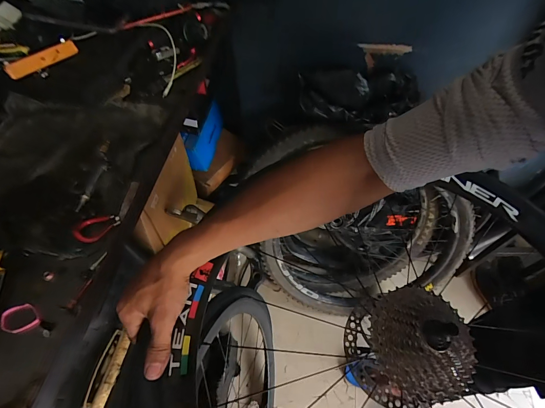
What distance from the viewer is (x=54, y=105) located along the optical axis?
0.541 metres

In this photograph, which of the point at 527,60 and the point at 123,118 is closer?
the point at 527,60

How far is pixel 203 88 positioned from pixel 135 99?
0.331 metres

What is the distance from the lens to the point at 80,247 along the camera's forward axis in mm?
408

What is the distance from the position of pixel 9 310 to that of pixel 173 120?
0.340 meters

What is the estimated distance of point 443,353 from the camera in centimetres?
32.8

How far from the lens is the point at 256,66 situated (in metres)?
0.852

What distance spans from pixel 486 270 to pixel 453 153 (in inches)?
47.97

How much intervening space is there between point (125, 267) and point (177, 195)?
0.897ft

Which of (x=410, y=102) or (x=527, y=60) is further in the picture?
(x=410, y=102)

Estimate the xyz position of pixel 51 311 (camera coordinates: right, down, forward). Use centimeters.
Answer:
(-25.2, 12.4, 36.7)

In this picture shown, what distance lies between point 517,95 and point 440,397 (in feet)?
1.062

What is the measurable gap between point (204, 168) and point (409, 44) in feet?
2.141

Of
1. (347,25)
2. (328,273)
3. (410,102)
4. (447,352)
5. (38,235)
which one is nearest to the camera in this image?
(447,352)

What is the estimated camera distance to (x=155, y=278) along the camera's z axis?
35.8 centimetres

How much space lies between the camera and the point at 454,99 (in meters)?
0.247

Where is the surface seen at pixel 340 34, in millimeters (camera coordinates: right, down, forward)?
(162, -399, 707)

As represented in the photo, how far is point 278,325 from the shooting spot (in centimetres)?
114.3

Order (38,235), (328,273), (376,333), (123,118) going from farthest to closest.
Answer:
1. (328,273)
2. (123,118)
3. (38,235)
4. (376,333)

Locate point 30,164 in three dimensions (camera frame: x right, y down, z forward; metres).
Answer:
(-0.368, -0.060, 0.492)

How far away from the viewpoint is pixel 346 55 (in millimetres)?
778

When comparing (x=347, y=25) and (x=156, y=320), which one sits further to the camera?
(x=347, y=25)

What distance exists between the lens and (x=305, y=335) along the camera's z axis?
1145mm
